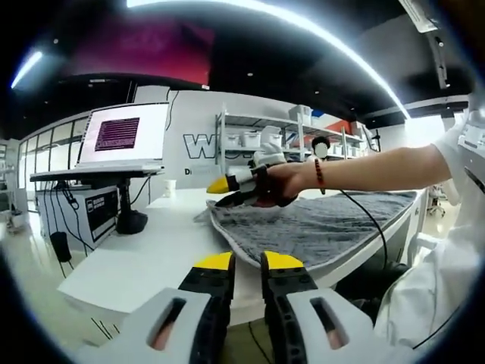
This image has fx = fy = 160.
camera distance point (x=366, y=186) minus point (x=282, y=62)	-1.93 m
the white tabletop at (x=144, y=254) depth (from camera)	0.17 m
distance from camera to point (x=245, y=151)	2.77 m
